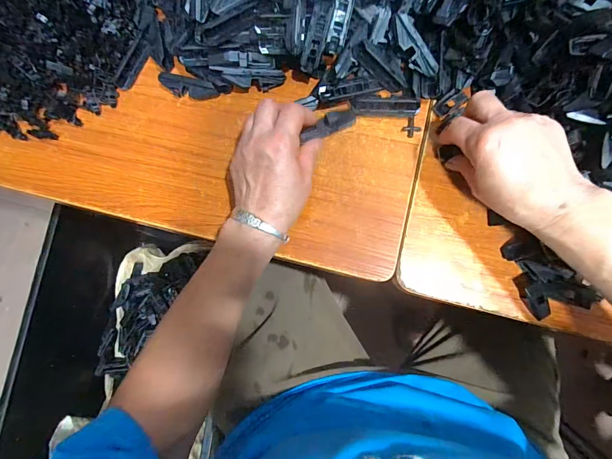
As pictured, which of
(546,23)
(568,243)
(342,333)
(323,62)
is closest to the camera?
(568,243)

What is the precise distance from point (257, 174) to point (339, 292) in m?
0.669

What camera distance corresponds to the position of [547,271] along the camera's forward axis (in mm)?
331

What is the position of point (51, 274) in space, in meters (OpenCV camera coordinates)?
(-0.531, 0.094, 0.693)

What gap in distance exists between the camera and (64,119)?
0.410 m

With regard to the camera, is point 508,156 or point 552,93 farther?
point 552,93

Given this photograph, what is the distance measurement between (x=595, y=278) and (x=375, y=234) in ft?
0.589

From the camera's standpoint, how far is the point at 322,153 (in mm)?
377

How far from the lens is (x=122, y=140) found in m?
0.403

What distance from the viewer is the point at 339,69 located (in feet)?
1.164

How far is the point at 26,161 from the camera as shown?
0.410 meters

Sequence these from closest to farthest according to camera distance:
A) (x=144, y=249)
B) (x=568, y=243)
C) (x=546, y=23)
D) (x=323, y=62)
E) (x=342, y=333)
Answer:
(x=568, y=243) → (x=546, y=23) → (x=323, y=62) → (x=342, y=333) → (x=144, y=249)

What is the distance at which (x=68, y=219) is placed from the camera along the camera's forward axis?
72.2cm

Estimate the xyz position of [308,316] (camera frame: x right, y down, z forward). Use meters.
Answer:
(0.003, 0.118, 0.450)

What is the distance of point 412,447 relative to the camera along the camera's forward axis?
0.783 feet

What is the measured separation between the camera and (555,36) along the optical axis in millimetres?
314

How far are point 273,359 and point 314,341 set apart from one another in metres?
0.063

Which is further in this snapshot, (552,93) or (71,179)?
(71,179)

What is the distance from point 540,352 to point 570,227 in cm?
24.8

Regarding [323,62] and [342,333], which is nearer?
[323,62]

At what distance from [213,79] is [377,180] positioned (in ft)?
0.737

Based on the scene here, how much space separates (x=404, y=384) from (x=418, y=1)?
414 millimetres

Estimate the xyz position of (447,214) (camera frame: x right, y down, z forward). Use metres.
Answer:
(0.152, -0.016, 0.355)
